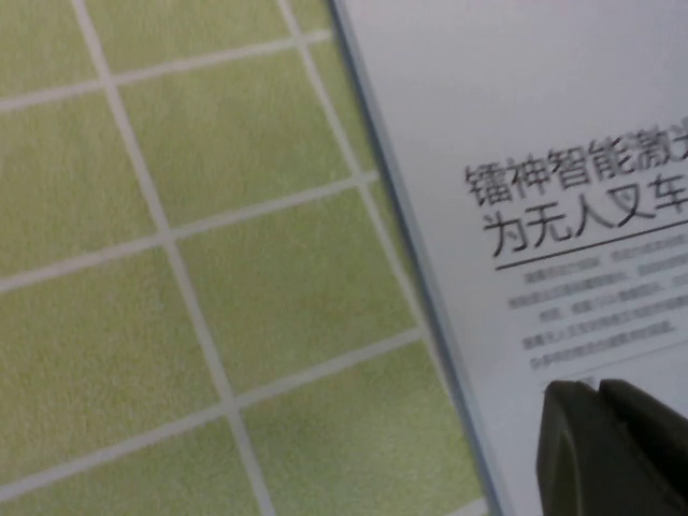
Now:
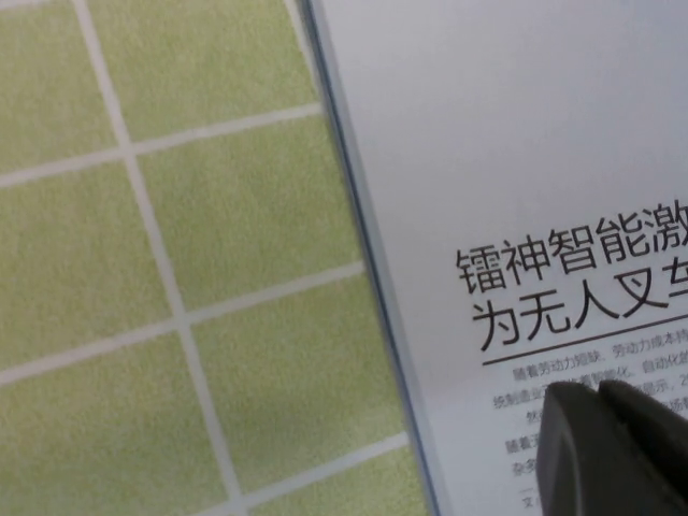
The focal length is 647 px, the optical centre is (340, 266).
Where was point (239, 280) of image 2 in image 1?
[221, 198]
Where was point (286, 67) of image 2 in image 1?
[258, 7]
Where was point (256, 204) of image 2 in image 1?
[235, 130]
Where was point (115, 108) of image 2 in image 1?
[95, 43]
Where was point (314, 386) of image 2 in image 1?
[299, 296]
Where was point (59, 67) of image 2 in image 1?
[40, 7]
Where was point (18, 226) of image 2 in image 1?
[3, 150]
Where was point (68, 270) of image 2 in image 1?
[52, 190]
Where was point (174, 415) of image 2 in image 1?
[163, 324]
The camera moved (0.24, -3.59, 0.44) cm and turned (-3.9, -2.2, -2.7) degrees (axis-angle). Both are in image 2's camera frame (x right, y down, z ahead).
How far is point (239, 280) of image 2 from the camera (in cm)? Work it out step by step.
Match in image 1: (221, 198)
Lens distortion: small
Corrected for the turn = (221, 198) rotated by (3.9, 2.2, 2.7) degrees = (250, 149)
Parallax in y = 149 - 280 = -131 px
Pixels from centre = 149 - 266 = -117 px
Depth = (focal length × move down - pixels from centre × move ahead) / parallax = (647 × (-3.59) - (-117) × 0.44) / (-131) = (-2322.73 - (-51.48)) / (-131) = -2271.25 / (-131) = 17.3 cm
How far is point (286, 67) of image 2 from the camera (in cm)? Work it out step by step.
Match in image 1: (258, 7)
Lens distortion: small
Corrected for the turn = (258, 7) rotated by (3.9, 2.2, 2.7) degrees = (295, -48)
Parallax in y = -48 - 67 = -115 px
Pixels from centre = -48 - 266 = -314 px
Depth = (focal length × move down - pixels from centre × move ahead) / parallax = (647 × (-3.59) - (-314) × 0.44) / (-115) = (-2322.73 - (-138.16)) / (-115) = -2184.57 / (-115) = 19.0 cm
